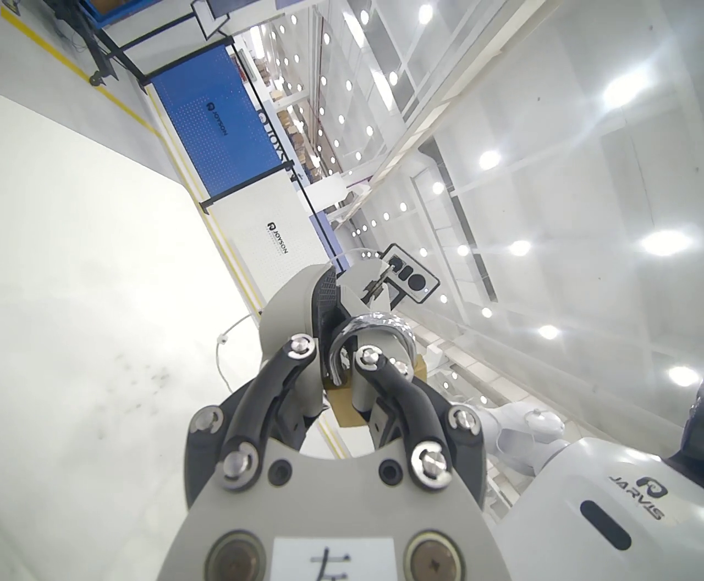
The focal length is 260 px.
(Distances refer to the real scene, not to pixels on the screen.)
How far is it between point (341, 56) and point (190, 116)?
5.243m

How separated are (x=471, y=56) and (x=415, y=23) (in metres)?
1.458

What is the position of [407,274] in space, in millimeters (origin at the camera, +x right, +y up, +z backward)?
(70, 18, -281)

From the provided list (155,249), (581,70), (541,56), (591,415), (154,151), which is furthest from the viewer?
(591,415)

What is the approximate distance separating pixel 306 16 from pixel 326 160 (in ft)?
10.889

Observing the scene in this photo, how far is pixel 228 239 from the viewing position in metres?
3.085

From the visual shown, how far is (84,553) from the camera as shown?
15.1cm

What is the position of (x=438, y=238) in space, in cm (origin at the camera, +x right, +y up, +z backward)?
(259.1, 140.0, -701.0)

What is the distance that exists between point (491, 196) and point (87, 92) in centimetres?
592.0

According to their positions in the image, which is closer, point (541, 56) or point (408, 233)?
point (541, 56)

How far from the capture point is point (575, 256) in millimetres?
4277

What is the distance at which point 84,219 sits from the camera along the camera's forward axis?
28.7 cm

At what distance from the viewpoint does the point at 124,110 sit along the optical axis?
81.07 inches

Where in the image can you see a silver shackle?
(371, 324)

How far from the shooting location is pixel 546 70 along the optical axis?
3.423m

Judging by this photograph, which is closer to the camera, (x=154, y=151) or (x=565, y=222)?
(x=154, y=151)

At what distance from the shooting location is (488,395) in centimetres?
743.9

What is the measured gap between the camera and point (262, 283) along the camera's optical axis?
3.191m
